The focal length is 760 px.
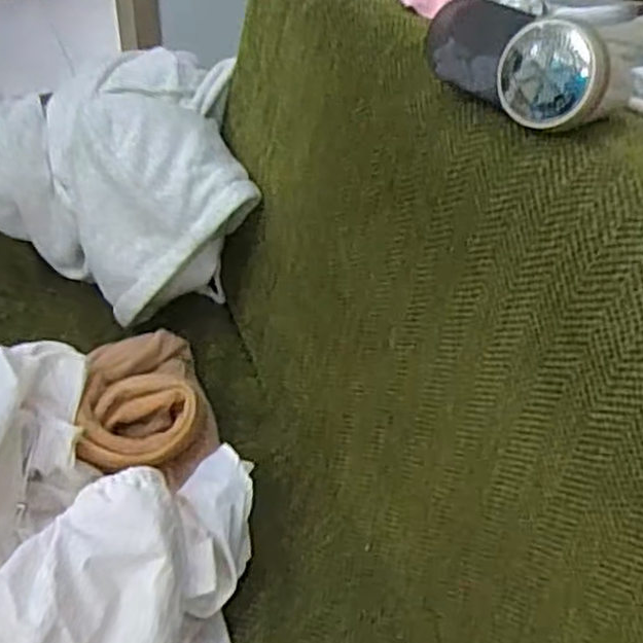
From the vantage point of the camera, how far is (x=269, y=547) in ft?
2.52

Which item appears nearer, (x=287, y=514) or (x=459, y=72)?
(x=459, y=72)

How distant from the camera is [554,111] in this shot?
19.60 inches

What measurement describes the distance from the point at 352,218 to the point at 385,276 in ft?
0.25

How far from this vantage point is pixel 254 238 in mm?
941

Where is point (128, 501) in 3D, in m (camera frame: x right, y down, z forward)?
(-0.158, 0.147, 0.626)

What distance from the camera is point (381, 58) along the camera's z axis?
0.66m

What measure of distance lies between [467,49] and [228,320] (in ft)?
1.84

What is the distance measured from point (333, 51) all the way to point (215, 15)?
1.41m

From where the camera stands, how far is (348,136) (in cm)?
70.5

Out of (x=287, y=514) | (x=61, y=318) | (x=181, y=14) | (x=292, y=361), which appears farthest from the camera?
(x=181, y=14)

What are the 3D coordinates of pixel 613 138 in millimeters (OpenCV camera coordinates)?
(207, -130, 530)

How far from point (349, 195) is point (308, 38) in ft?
0.60

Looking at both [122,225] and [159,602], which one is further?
[122,225]

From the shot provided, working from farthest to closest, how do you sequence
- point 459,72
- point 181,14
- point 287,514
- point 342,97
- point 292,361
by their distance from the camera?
1. point 181,14
2. point 292,361
3. point 287,514
4. point 342,97
5. point 459,72

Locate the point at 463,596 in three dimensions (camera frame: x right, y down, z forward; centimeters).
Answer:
(11.7, 22.6, 63.7)

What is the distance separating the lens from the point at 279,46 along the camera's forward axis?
0.82 m

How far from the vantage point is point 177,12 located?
1965 mm

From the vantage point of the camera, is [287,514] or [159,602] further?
[287,514]

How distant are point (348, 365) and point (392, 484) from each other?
12.7 cm

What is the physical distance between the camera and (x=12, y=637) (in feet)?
1.86

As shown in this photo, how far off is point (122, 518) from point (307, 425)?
0.27 meters

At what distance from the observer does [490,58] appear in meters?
0.54
